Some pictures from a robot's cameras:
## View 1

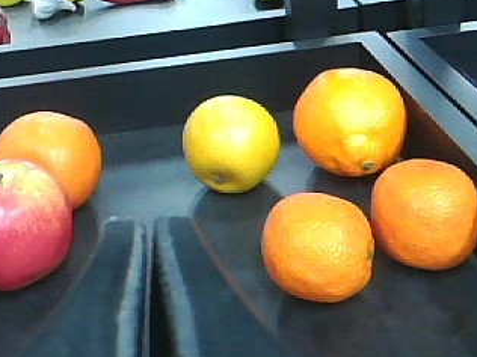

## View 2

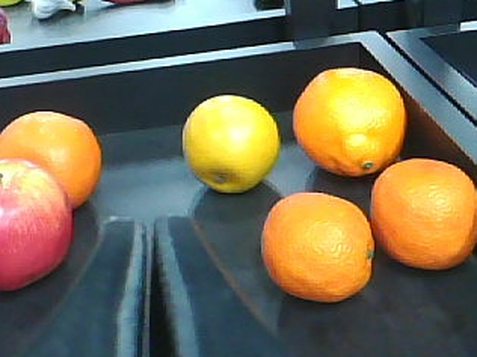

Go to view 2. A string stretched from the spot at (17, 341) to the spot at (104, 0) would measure 78.9 cm.
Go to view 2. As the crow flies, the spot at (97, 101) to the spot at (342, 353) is 39.2 cm.
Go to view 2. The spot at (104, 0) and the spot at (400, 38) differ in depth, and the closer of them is the spot at (400, 38).
